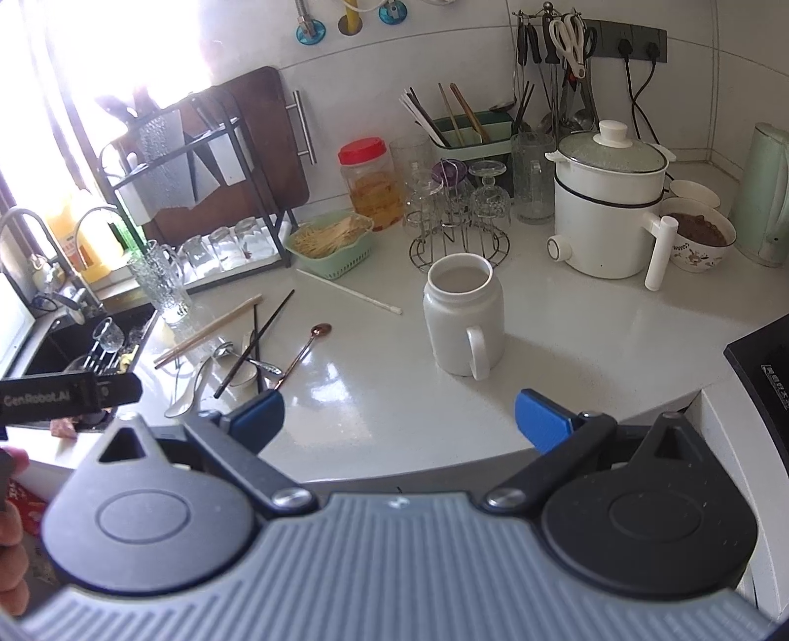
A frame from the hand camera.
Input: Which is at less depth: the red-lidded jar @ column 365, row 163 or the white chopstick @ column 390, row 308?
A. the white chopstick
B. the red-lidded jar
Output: A.
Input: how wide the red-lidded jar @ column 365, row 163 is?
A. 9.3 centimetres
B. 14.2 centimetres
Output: A.
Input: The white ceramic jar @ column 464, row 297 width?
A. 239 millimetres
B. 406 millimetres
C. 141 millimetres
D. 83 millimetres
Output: D.
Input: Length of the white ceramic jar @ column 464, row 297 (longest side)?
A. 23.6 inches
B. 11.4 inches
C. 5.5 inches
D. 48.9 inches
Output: C.
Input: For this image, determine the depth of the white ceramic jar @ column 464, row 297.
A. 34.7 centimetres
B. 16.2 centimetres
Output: A.
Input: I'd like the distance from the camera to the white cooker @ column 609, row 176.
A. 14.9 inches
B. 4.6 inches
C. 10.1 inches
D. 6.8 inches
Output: A.
